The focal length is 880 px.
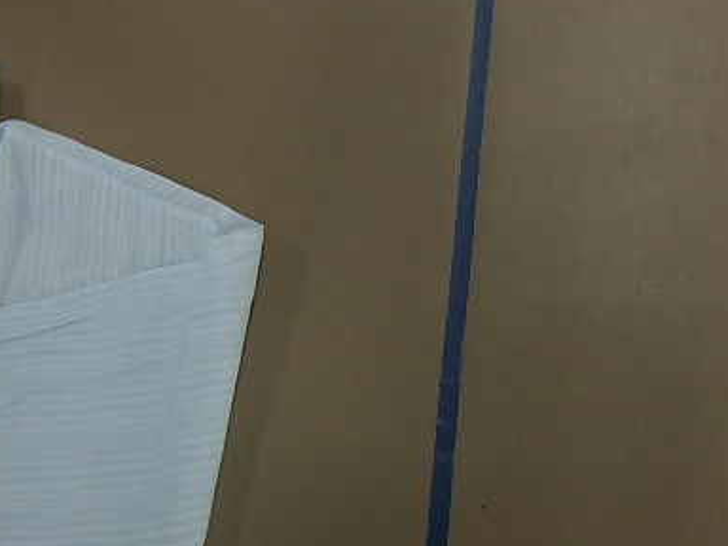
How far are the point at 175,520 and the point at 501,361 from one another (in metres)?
0.17

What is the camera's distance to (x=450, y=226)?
0.46m

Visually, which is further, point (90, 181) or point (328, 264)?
point (90, 181)

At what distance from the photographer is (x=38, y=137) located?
0.52 m

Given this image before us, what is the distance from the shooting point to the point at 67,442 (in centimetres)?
46.0

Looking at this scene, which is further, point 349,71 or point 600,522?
point 349,71

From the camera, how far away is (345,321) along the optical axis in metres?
0.45

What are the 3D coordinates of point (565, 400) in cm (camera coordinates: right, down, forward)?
(9.8, 6.2, 42.1)

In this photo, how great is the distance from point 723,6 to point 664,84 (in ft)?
0.19

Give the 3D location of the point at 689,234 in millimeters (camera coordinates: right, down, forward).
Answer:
(164, -20, 435)

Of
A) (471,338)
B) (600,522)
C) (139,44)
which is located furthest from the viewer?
(139,44)

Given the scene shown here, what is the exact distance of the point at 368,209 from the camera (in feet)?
1.54

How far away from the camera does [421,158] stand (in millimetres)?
474

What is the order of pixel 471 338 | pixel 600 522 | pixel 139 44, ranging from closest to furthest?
pixel 600 522
pixel 471 338
pixel 139 44

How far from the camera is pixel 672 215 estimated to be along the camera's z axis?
1.442 ft

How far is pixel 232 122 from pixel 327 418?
179 mm

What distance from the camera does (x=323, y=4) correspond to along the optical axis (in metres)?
0.51

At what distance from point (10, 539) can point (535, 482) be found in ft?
0.85

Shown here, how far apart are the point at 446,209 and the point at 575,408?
0.402 feet

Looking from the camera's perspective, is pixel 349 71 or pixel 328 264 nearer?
pixel 328 264

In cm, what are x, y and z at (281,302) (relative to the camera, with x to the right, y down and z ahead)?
(-4.3, 1.5, 46.4)

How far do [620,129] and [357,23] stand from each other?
16.4cm

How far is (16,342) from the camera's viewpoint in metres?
0.48
